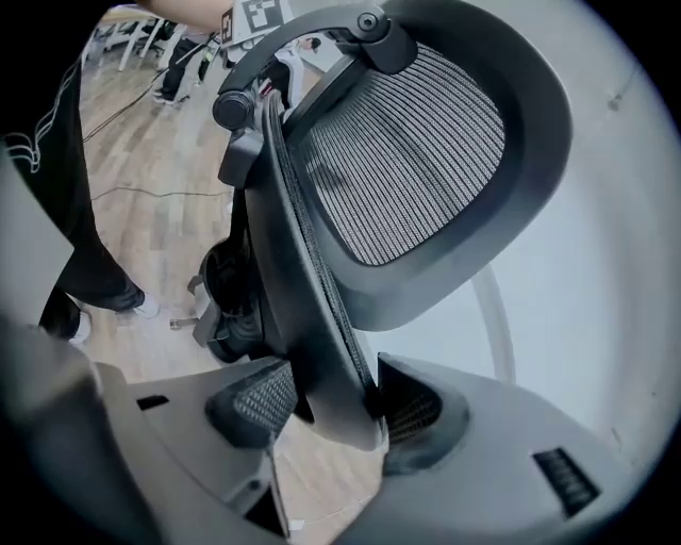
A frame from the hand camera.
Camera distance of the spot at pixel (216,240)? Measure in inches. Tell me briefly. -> Approximately 37.3 inches.
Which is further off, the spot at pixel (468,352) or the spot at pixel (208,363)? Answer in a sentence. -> The more distant is the spot at pixel (468,352).
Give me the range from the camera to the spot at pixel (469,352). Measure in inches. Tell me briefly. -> Approximately 38.1 inches.
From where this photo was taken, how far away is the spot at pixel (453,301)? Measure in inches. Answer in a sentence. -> Its depth is about 40.7 inches.
